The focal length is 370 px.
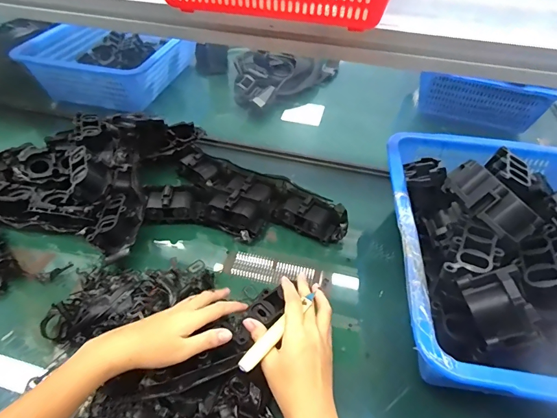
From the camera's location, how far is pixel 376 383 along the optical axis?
1.750 ft

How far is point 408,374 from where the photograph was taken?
477mm

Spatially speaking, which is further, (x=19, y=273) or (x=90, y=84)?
(x=90, y=84)

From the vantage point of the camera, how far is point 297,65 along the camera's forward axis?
916 millimetres

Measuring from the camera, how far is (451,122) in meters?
0.844

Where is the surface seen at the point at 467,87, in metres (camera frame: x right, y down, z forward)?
(0.387, -0.248, 0.769)

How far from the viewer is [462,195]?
0.423m

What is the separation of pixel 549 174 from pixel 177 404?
611 mm

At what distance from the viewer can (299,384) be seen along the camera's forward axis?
0.348 metres

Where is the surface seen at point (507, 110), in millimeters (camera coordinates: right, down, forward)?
(472, -203, 777)

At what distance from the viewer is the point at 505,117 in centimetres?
78.9

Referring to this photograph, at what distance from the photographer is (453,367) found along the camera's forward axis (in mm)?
324

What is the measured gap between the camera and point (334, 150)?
1.135 metres

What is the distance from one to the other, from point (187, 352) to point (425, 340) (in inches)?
8.99

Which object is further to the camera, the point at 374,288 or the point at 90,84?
the point at 90,84

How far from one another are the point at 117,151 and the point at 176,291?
0.826 ft

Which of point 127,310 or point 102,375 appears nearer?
point 102,375

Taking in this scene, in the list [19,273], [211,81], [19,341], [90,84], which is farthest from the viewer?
[211,81]

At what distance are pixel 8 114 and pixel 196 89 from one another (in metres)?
0.504

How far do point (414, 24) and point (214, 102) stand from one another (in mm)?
727

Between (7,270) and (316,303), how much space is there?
1.389ft

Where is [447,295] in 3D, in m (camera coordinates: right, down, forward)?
(0.171, 0.088, 0.381)

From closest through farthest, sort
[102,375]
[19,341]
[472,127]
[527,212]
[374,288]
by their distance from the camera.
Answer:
1. [102,375]
2. [527,212]
3. [19,341]
4. [374,288]
5. [472,127]
